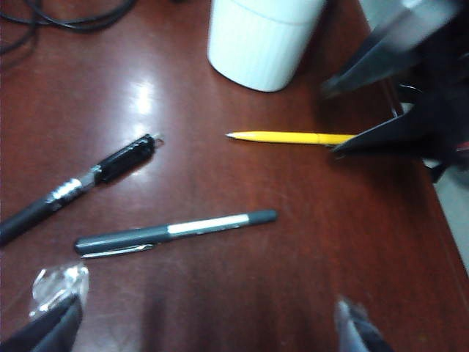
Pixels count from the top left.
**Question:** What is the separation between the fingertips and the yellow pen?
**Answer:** The gap between the jaw tips and the yellow pen is about 202 millimetres.

